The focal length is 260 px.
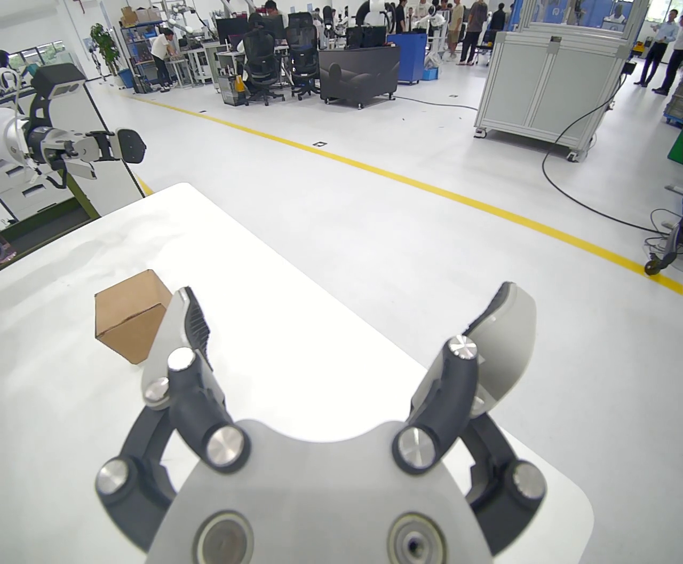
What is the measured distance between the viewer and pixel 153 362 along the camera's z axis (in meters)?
0.08

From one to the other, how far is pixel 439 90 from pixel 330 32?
1.87 meters

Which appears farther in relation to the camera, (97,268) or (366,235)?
(366,235)

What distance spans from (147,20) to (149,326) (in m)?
4.60

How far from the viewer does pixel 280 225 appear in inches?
61.51

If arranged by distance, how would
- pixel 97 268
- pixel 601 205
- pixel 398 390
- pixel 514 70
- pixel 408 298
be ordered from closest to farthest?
pixel 398 390
pixel 97 268
pixel 408 298
pixel 601 205
pixel 514 70

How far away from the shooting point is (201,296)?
427mm

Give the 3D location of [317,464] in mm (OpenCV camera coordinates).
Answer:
(-4, 42, 53)

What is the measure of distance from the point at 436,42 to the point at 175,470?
5970mm

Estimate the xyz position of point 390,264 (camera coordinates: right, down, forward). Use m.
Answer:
(0.278, -0.021, 1.311)

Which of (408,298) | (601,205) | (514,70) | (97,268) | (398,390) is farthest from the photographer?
(514,70)

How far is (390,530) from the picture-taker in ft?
0.14

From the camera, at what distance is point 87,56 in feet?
10.89

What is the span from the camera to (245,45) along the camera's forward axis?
2.30 meters

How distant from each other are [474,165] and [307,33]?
8.310 feet

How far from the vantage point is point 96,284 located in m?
0.46

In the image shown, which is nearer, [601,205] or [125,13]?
[601,205]

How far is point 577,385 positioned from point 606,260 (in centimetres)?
84.5

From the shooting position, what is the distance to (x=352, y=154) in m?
2.26

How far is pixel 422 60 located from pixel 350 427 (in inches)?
204.84

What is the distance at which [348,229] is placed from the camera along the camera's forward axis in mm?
1525

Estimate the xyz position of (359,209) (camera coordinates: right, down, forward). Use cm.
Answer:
(15.2, -38.1, 166.6)

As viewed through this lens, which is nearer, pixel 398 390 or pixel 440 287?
pixel 398 390
